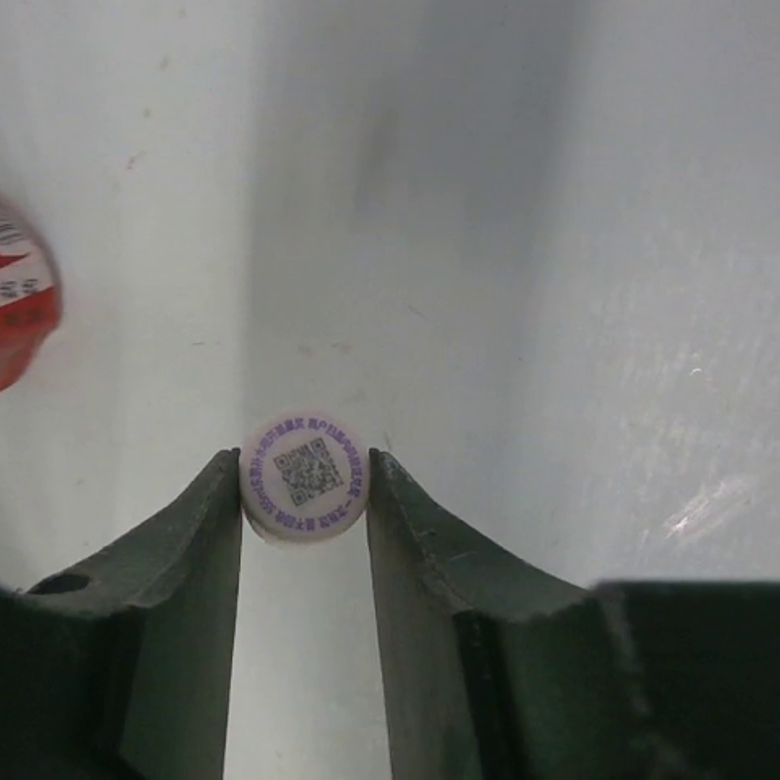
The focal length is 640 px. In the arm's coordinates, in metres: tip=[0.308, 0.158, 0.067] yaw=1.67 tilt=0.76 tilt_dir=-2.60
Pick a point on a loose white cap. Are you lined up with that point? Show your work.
Loose white cap: pixel (304, 476)
Spot straight below the gripper: (306, 466)
Error right in the picture ≈ 0.007 m
Error up in the picture ≈ 0.004 m
Picture right, in the arm's axes = (cos(yaw), sin(yaw)) = (cos(1.67), sin(1.67)) = (-0.099, 0.995)
Picture up, in the arm's axes = (-sin(yaw), cos(yaw)) = (-0.995, -0.099)
Move = error right · picture right + error up · picture up = 0.007 · (-0.099, 0.995) + 0.004 · (-0.995, -0.099) = (-0.005, 0.007) m
Goal = tip + move = (0.308, 0.158) + (-0.005, 0.007) = (0.303, 0.165) m
Distance to move = √((-0.005)² + 0.007²) = 0.009 m
Lined up (within 0.02 m)? 0.009 < 0.02, so yes
